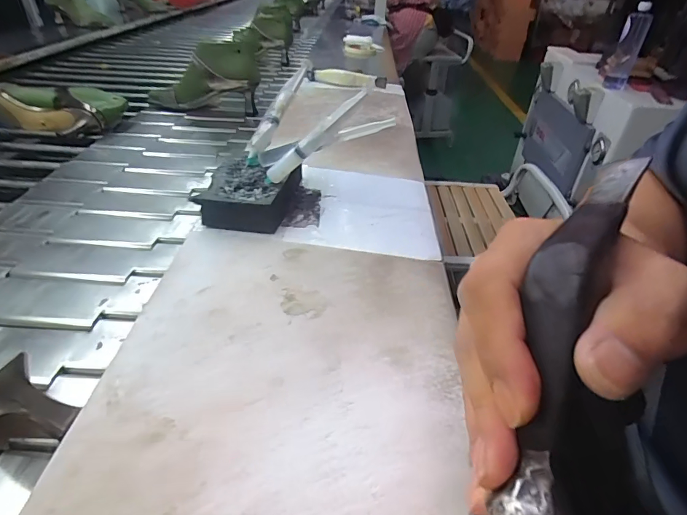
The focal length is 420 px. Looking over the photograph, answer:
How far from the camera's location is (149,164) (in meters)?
0.668

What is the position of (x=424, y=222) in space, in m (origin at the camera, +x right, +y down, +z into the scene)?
(0.088, -0.038, 0.451)

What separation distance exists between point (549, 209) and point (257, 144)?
146.0cm

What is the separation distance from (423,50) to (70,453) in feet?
8.142

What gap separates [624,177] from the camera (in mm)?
194

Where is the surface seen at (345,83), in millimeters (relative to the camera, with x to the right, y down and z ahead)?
(3, -369, 879)

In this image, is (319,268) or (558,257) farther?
(319,268)

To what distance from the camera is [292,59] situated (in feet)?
4.392

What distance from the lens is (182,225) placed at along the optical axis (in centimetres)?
52.1

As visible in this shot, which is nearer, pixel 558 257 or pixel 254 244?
pixel 558 257

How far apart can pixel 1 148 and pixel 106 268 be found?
17.86 inches

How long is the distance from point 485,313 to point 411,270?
23.4cm

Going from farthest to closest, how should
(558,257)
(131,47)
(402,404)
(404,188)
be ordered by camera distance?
(131,47) → (404,188) → (402,404) → (558,257)

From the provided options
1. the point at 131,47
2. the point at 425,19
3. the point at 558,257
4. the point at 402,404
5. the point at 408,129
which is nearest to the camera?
the point at 558,257

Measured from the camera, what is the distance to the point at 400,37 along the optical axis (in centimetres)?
214.4

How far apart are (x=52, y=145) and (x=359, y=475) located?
0.757 meters

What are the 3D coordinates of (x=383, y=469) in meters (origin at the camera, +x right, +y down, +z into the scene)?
(0.023, 0.121, 0.237)

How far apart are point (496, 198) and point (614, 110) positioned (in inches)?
22.11

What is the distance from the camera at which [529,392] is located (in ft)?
0.450

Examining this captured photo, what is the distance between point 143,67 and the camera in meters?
1.516

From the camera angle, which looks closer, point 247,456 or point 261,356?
point 247,456

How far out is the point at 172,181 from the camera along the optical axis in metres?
0.634

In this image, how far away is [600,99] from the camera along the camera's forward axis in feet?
4.348
